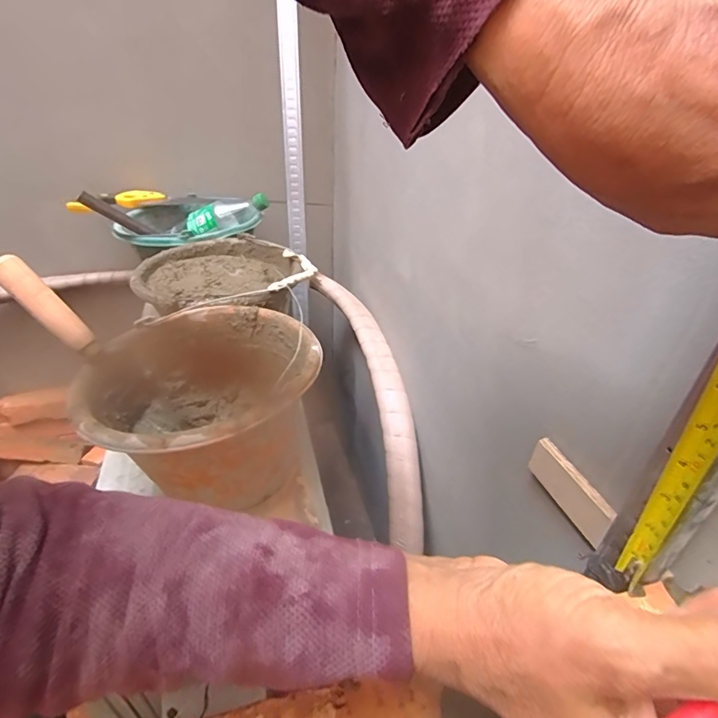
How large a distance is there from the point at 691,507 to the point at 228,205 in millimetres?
857

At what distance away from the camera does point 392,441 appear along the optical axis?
2.350 feet

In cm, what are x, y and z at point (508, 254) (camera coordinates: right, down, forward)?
(14.6, -10.2, 43.5)

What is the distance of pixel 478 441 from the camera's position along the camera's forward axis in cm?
52.9

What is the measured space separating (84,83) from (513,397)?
0.957 meters

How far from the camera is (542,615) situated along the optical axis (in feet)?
0.480

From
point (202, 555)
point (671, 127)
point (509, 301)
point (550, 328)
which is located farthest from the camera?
point (509, 301)

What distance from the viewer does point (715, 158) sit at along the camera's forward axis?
0.135 meters

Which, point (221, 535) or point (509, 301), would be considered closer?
point (221, 535)

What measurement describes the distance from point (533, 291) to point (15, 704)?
424 mm

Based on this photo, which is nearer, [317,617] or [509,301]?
[317,617]

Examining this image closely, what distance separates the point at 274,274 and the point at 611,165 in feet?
2.163

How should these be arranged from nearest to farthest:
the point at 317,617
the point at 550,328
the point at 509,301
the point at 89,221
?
1. the point at 317,617
2. the point at 550,328
3. the point at 509,301
4. the point at 89,221

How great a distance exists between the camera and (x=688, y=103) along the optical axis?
132mm

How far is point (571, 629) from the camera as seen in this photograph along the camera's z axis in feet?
0.456

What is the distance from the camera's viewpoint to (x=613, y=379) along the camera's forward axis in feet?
1.092

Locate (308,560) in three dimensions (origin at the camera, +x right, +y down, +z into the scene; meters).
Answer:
(-0.022, 0.088, 0.195)

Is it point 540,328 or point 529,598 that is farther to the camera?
point 540,328

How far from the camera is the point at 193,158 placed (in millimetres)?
951

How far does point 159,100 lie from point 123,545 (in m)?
0.947

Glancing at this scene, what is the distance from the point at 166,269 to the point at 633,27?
69.3cm

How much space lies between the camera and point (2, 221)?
890 millimetres

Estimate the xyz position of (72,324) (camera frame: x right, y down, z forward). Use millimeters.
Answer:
(-300, -36, 466)
